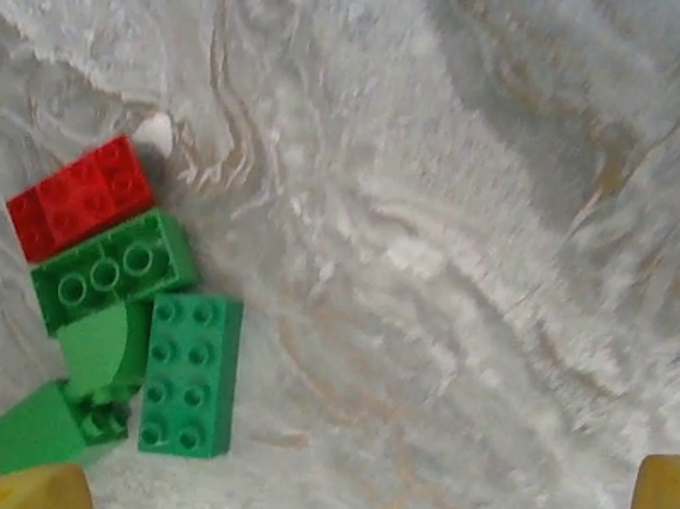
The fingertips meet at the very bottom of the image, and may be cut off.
The red lego located at 98,190 lies ahead of the gripper tips, along the gripper axis, by 20 cm.
The lateral correction needed for the green brick located at 43,429 is to the left.
The camera is separated from the green block located at 188,395 by 26 cm.
Moving straight along its axis, the tool tip reaches the level of the green brick located at 43,429 after 14 cm.
Taken left-right from the claw, the red lego located at 98,190 is located 11 cm left.
